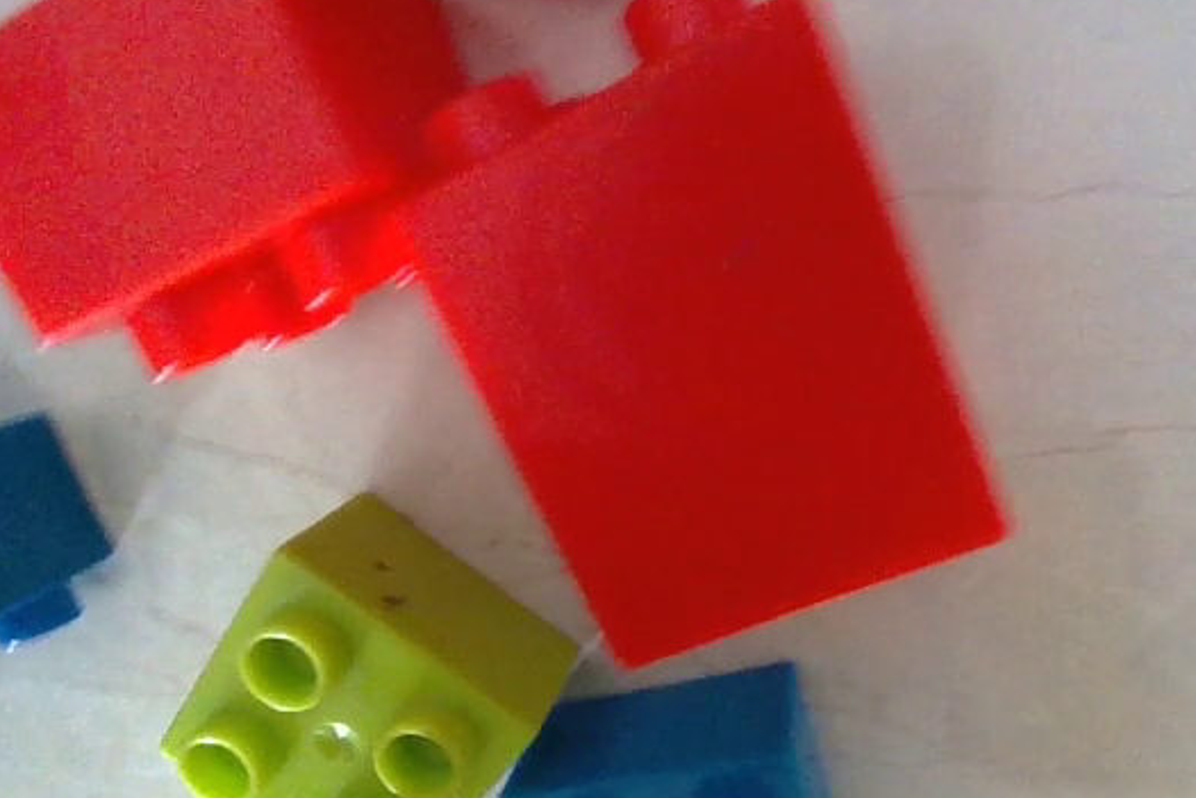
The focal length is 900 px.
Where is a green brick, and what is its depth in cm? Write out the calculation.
Pixel: (380, 683)
Edges: (238, 611), (486, 793)
Span in pixels = sqrt((486 - 238)^2 + (793 - 611)^2) = 308 px
True span: about 3.1 cm
Distance from the camera = focal length * true span / span in pixels = 900 * 3.1 / 308 = 9.1 cm
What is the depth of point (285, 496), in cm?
10.4
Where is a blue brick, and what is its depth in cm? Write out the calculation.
Pixel: (32, 530)
Edges: (35, 417), (35, 637)
Span in pixels = 637 - 417 = 220 px
True span: about 2.6 cm
Distance from the camera = focal length * true span / span in pixels = 900 * 2.6 / 220 = 10.6 cm
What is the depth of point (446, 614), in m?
0.094
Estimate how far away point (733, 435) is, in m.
0.063
